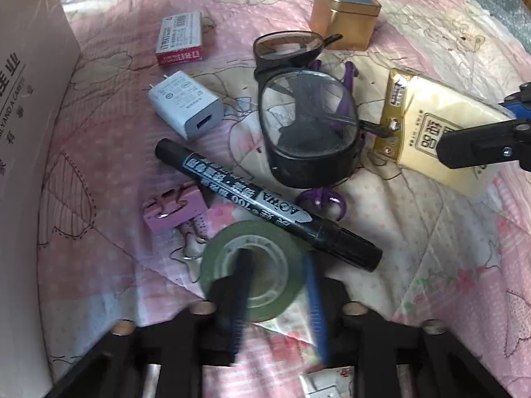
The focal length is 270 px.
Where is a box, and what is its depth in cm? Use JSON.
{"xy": [179, 44], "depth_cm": 17.4}
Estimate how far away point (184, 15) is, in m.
0.196
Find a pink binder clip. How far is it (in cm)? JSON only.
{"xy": [179, 205], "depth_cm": 13.0}
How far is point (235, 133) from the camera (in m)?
0.156
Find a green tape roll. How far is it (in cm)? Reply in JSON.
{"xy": [278, 265], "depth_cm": 11.2}
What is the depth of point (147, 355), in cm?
6.4
